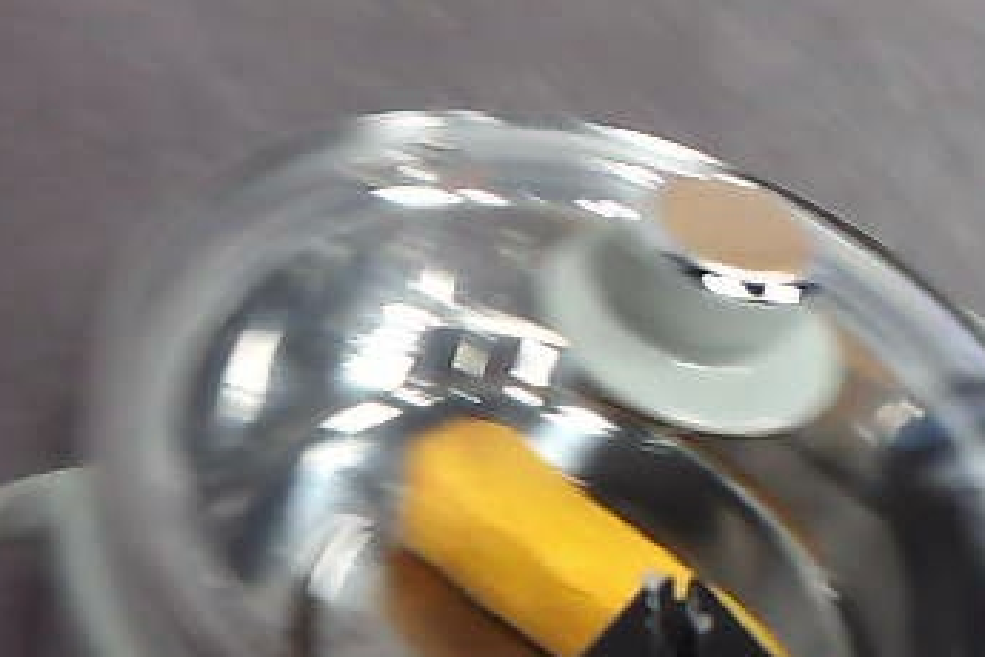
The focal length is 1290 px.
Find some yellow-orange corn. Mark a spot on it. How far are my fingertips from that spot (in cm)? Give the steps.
Where the fingertips would meet: pixel (674, 623), depth ≈ 13.3 cm
Yellow-orange corn: pixel (526, 532), depth ≈ 35.7 cm
Ahead = object depth - fingertip depth = 35.7 - 13.3 = 22.4 cm
Right of the fingertips ≈ -4.1 cm
Down from the fingertips ≈ 2.0 cm
Distance = sqrt(ahead^2 + right^2 + down^2) = sqrt(22.4^2 + (-4.1)^2 + 2.0^2) = 22.9 cm
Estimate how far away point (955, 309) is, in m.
0.391
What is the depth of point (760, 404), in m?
0.276
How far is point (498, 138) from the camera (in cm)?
37.3
